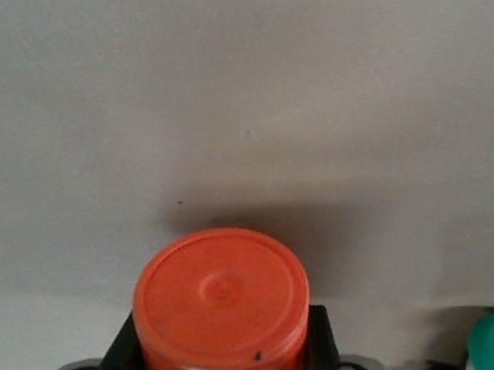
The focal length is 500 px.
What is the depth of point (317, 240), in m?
0.151
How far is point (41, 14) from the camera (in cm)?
11.5
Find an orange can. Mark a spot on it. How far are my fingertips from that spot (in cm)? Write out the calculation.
Where the fingertips would meet: pixel (229, 332), depth ~ 16.4 cm
Orange can: pixel (224, 294), depth ~ 12.4 cm
Forward = object depth - fingertip depth = 12.4 - 16.4 = -4.0 cm
Right of the fingertips ~ 0.1 cm
Down from the fingertips ~ -2.5 cm
Distance = sqrt(forward**2 + right**2 + down**2) = sqrt((-4.0)**2 + 0.1**2 + (-2.5)**2) = 4.7 cm
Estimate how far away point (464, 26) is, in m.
0.111
